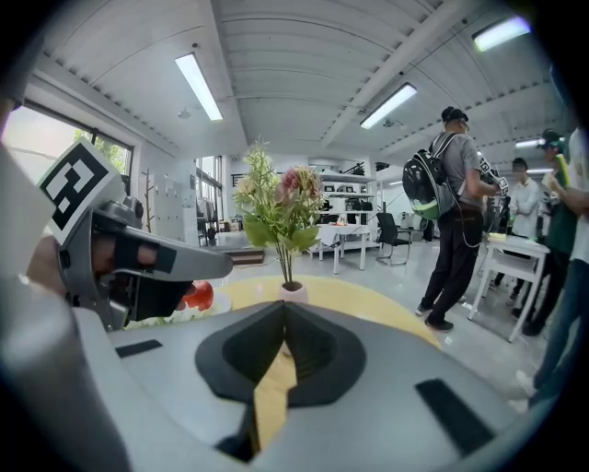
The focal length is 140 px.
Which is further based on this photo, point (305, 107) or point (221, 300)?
point (305, 107)

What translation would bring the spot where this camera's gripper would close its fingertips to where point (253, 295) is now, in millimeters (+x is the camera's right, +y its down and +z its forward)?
(-91, 124, 274)

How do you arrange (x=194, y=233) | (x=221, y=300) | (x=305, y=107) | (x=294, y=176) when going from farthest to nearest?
(x=194, y=233) > (x=305, y=107) > (x=221, y=300) > (x=294, y=176)

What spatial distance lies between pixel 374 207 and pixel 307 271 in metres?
2.568

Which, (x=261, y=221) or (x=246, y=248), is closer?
(x=261, y=221)

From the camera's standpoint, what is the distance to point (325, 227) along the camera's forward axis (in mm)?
2302

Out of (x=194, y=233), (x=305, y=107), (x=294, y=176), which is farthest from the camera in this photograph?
(x=194, y=233)

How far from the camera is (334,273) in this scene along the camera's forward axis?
211.1 centimetres

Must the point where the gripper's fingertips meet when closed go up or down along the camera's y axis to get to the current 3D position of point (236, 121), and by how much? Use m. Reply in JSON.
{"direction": "up", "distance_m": 2.085}

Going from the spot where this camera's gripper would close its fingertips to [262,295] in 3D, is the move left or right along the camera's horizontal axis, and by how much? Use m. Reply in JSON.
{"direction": "left", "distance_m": 0.065}

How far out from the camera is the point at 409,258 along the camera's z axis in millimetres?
2399

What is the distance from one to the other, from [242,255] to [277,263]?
78.4 cm

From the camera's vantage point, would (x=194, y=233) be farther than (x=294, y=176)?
Yes

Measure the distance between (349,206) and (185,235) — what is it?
3.906 m

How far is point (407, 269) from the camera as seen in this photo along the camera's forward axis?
1.954 metres

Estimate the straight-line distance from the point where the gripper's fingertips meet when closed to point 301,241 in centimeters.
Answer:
9.0

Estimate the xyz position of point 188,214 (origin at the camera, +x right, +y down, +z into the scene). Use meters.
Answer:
(-2.356, -0.483, 2.890)

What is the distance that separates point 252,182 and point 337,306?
345mm

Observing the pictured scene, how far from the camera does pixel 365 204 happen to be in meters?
3.167

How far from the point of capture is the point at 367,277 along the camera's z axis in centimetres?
191.8

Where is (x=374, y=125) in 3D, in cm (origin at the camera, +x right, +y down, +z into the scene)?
(186.3, -233.6, 224.8)

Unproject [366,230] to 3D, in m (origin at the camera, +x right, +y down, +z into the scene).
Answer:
(1.239, -0.058, 1.997)

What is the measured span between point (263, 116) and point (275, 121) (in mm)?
280

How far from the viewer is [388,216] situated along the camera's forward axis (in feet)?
7.154

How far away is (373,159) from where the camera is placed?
3.431 meters

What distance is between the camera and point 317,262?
2671mm

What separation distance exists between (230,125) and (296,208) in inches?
124.00
